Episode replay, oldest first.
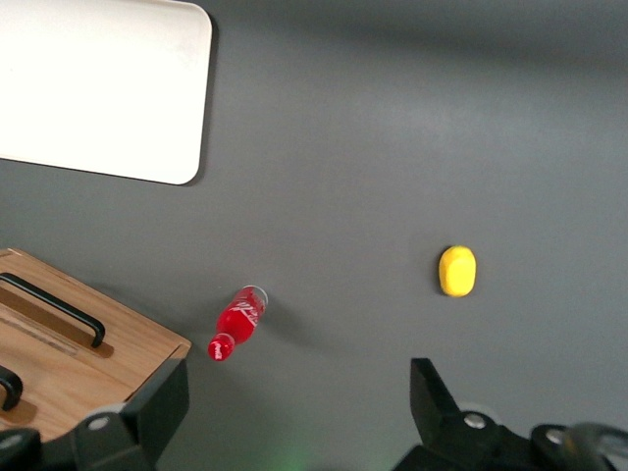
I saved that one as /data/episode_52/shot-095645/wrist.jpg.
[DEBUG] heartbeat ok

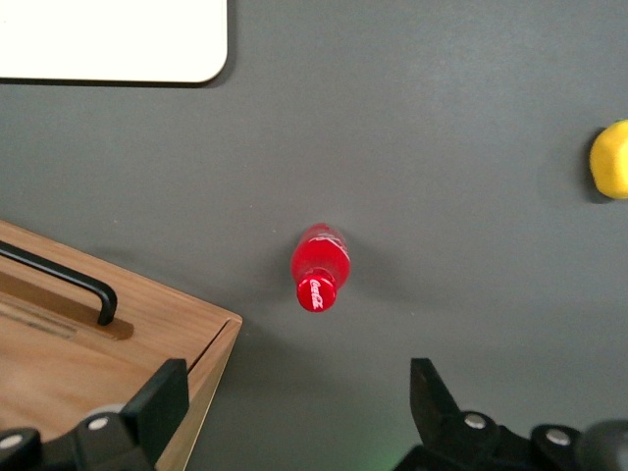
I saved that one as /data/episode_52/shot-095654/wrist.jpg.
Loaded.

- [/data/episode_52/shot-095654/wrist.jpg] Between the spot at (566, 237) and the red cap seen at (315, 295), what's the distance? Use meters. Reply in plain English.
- approx 0.341 metres
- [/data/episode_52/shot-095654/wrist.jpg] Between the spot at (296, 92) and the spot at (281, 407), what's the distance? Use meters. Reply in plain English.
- The distance is about 0.377 metres.
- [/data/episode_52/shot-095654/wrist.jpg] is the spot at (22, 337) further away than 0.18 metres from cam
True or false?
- true
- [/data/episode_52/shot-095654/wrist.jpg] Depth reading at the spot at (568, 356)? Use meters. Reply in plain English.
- Roughly 0.457 metres.
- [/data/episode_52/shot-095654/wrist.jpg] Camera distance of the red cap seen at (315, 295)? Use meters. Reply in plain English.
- I'd say 0.256 metres.
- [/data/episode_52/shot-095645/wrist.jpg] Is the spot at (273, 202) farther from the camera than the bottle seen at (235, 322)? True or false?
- true
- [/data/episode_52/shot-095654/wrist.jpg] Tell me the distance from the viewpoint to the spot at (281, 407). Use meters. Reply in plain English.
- About 0.472 metres from the camera.
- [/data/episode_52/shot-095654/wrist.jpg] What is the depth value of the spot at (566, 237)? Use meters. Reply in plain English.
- Somewhere near 0.434 metres.
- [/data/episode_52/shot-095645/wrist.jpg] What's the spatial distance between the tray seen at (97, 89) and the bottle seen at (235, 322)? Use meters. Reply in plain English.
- roughly 0.420 metres
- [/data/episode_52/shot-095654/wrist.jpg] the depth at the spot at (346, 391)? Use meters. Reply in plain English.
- Approximately 0.467 metres.
